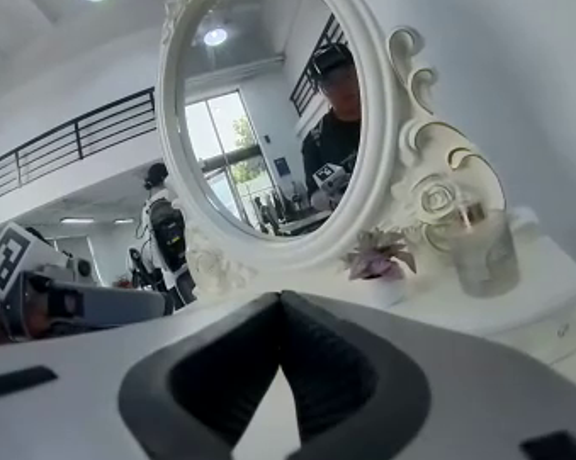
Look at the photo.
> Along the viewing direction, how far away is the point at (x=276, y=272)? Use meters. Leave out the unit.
0.495
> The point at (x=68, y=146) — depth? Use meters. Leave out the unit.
3.392
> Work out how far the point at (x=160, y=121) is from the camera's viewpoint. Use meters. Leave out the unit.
0.554
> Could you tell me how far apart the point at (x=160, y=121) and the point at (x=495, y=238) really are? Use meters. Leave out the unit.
0.678
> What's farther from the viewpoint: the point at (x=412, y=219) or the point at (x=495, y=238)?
point at (x=412, y=219)
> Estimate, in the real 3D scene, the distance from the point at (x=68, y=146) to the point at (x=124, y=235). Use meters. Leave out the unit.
2.285
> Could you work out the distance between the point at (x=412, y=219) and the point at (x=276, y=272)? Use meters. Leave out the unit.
0.265
